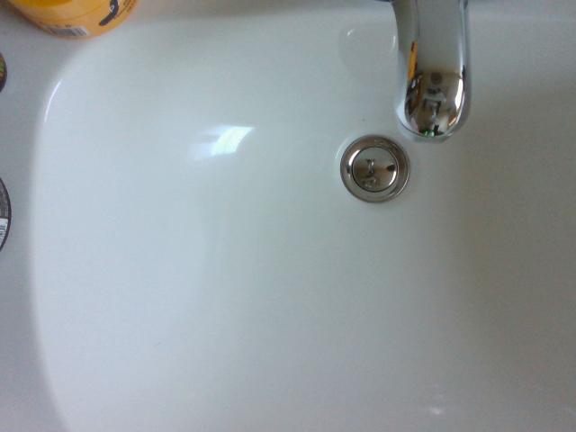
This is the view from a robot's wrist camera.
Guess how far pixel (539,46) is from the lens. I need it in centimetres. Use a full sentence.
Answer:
Along the camera's viewing axis, pixel (539,46) is 31.2 cm out.
